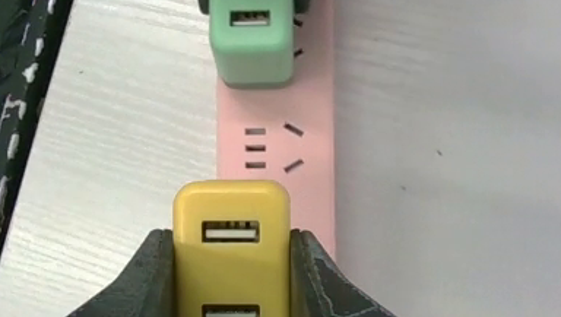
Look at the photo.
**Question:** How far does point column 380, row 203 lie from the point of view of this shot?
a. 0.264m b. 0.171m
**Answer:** a

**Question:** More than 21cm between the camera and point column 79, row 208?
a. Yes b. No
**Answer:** a

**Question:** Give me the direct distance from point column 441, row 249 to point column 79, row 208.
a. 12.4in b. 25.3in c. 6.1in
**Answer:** c

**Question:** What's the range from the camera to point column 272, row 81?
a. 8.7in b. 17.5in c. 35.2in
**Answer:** a

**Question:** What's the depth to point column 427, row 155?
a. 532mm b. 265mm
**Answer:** b

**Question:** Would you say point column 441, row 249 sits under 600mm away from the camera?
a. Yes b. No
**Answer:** a

